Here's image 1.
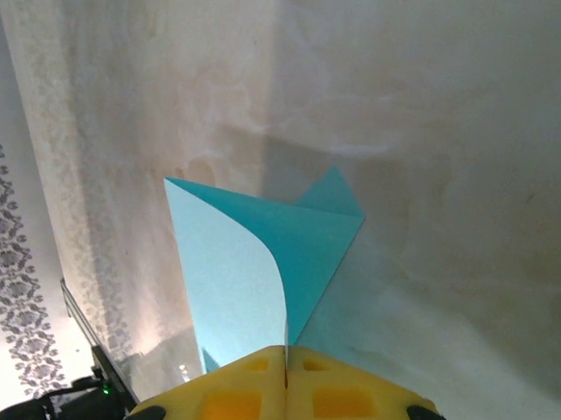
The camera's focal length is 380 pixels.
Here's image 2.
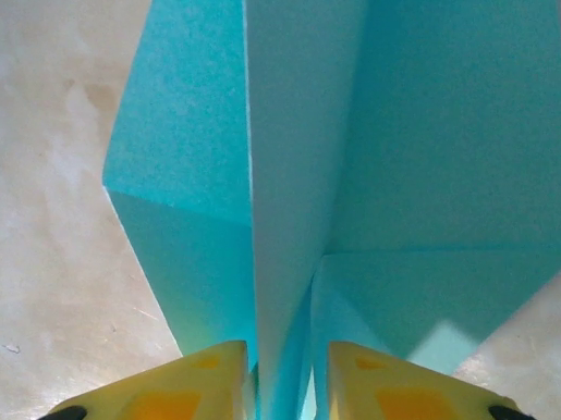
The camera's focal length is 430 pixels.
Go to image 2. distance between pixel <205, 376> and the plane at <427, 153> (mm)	67
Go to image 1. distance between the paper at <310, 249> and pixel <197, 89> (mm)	90
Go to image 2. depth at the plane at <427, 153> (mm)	98
